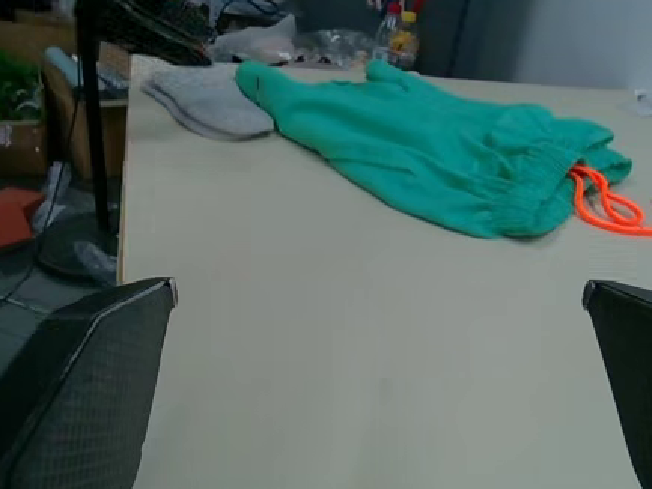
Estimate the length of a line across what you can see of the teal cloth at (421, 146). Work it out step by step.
Real span ≈ 31.4 cm
Edges: (248, 97), (573, 190)
Span in the image = √((573 - 248)² + (190 - 97)²) = 338 px
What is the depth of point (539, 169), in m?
0.484
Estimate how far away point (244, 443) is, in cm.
22.2
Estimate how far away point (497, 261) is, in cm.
37.5
